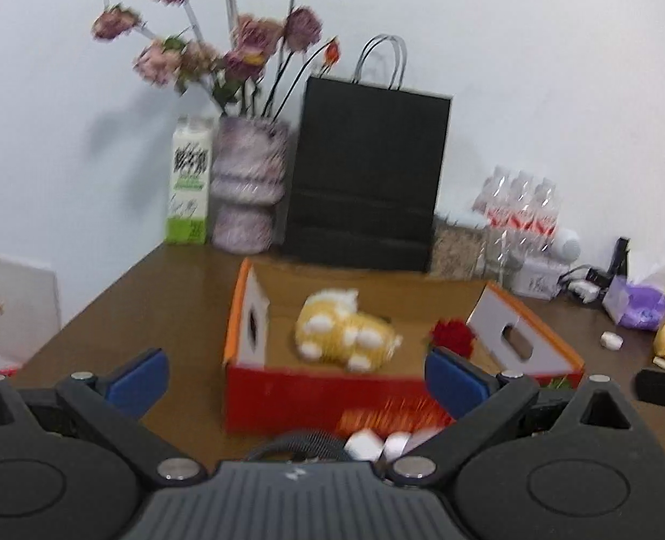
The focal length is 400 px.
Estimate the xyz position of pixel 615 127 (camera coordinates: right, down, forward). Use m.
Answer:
(0.686, -0.325, 0.743)

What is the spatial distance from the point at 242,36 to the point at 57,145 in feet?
1.834

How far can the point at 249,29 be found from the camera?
49.0 centimetres

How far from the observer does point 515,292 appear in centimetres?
72.4

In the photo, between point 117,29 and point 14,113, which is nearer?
point 117,29

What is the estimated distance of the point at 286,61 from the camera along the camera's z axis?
574 millimetres

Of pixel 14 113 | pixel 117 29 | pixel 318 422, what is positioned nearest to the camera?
pixel 318 422

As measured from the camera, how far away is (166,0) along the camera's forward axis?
1.590ft

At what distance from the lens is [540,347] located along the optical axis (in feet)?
1.310

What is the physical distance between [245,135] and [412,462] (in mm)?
640

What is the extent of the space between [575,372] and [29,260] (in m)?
1.128

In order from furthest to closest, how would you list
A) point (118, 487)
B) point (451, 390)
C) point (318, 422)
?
point (318, 422) → point (451, 390) → point (118, 487)

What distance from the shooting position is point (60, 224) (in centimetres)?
79.4

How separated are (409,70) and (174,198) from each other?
0.512m

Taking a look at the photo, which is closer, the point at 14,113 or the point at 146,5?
the point at 146,5

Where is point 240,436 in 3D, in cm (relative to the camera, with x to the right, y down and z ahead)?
(-7.1, 13.4, 29.6)

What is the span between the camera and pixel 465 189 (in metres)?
0.793

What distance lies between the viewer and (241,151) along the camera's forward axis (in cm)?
63.8

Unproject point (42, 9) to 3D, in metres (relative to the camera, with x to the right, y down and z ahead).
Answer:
(-0.674, -0.615, 0.613)

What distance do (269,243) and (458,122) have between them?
447 mm

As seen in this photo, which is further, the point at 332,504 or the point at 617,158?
the point at 617,158

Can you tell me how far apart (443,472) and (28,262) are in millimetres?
1102

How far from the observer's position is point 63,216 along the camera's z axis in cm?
78.8
